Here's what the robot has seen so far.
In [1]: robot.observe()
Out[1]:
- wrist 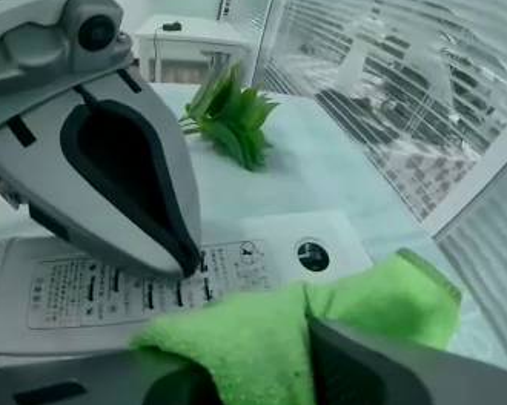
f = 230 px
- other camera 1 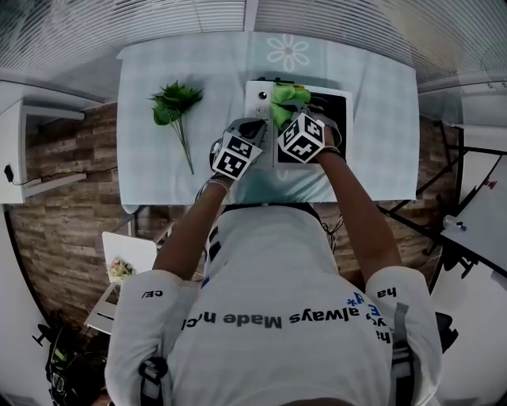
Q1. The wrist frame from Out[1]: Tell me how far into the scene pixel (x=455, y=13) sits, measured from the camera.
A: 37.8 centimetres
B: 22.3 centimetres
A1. B: 22.3 centimetres

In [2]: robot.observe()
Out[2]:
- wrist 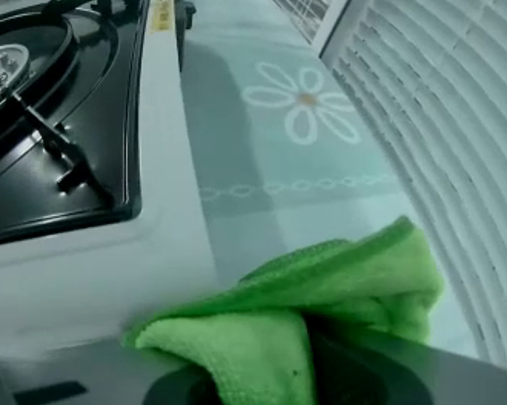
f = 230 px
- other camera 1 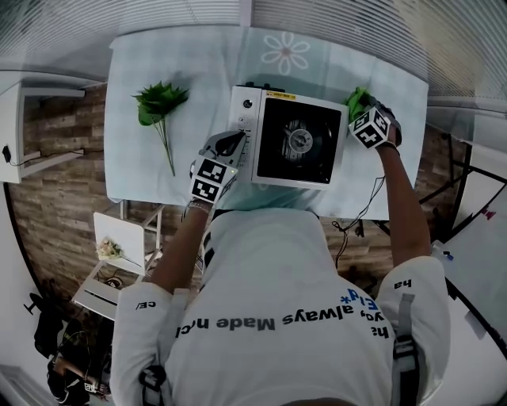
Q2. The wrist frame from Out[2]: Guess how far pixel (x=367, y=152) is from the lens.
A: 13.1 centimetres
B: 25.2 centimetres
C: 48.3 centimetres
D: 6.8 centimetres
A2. B: 25.2 centimetres

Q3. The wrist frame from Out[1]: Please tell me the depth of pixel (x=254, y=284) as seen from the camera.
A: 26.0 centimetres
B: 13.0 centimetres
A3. B: 13.0 centimetres

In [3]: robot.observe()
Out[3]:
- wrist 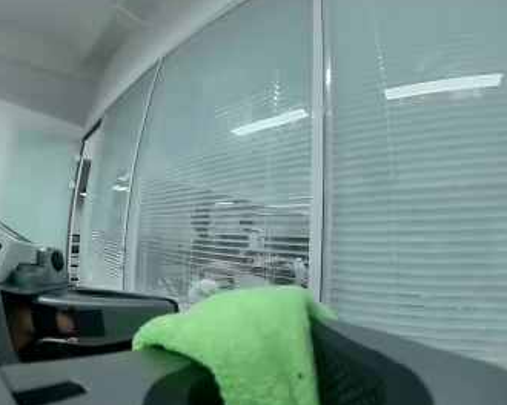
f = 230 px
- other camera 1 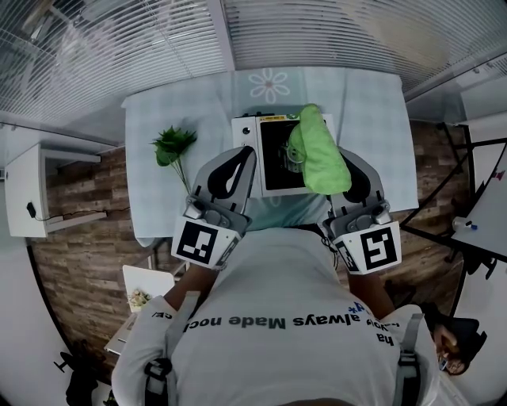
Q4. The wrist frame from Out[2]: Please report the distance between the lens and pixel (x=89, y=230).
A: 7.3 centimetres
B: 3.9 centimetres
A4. A: 7.3 centimetres

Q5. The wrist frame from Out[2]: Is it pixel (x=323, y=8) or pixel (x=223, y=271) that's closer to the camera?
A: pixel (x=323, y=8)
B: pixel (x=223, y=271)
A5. B: pixel (x=223, y=271)

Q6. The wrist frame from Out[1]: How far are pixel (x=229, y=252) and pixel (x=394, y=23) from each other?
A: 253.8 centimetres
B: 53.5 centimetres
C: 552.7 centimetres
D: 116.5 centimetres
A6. B: 53.5 centimetres

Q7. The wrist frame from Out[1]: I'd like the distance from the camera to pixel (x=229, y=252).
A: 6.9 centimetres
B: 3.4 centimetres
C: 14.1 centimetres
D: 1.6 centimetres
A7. C: 14.1 centimetres

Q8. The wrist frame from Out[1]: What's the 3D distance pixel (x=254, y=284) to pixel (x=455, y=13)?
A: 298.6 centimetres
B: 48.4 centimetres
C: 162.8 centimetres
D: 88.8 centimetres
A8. B: 48.4 centimetres

